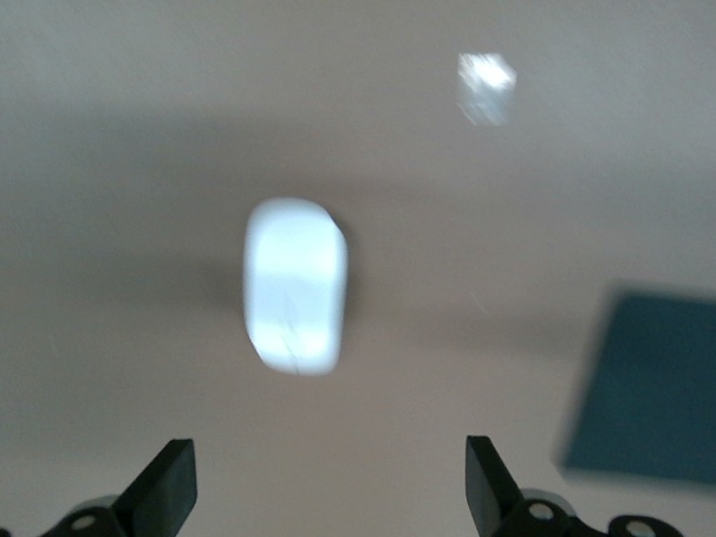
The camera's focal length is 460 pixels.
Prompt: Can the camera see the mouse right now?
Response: yes

